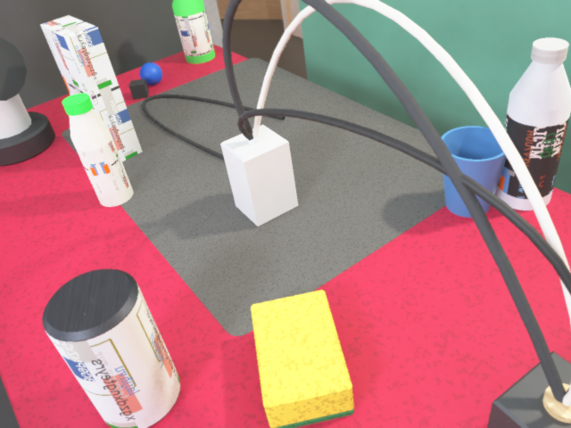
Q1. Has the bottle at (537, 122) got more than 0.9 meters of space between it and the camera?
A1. no

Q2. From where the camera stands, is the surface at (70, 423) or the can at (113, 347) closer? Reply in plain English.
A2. the can at (113, 347)

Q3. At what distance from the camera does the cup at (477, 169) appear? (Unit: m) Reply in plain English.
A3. It's roughly 0.507 meters from the lens.

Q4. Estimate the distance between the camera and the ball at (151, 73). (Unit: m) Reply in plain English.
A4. Depth: 0.924 meters.

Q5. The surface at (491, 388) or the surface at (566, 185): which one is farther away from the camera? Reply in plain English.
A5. That's the surface at (566, 185).

